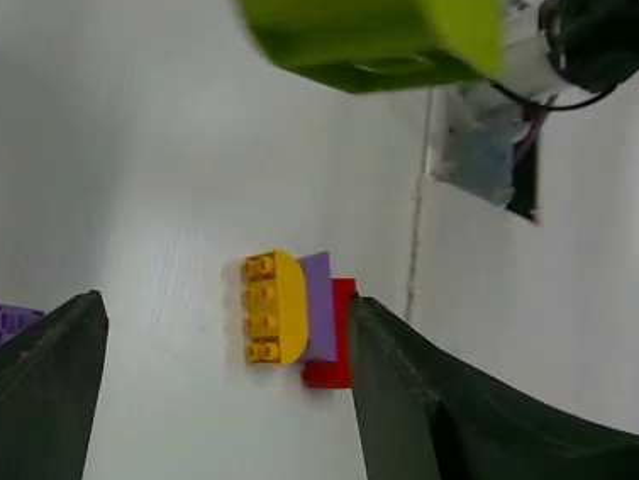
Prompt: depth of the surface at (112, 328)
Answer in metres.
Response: The depth is 0.335 m.

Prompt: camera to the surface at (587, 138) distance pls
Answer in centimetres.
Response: The depth is 62.8 cm.

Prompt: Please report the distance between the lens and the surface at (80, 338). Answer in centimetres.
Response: Somewhere near 13.0 cm.

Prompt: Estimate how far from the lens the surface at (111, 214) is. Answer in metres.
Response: The surface at (111, 214) sits about 0.344 m away.

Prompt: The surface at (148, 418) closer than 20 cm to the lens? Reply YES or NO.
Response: NO.

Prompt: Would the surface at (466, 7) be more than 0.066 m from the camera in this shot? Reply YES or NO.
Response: YES.

